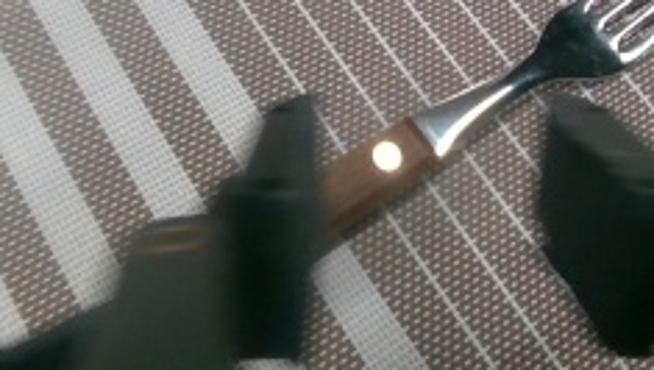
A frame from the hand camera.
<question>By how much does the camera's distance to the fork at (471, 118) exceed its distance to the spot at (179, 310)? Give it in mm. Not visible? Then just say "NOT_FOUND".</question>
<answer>The depth offset of the fork at (471, 118) relative to the spot at (179, 310) is 85 millimetres.</answer>
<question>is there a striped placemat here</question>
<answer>yes</answer>
